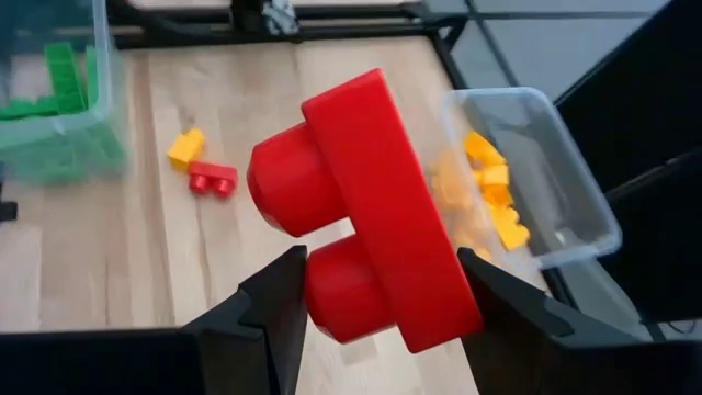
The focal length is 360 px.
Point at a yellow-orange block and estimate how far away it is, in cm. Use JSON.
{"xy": [187, 149], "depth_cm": 50.2}
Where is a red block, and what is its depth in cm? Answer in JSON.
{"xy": [335, 170], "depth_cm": 7.9}
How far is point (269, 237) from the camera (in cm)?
50.4
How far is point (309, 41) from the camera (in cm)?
68.3
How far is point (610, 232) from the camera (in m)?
0.45
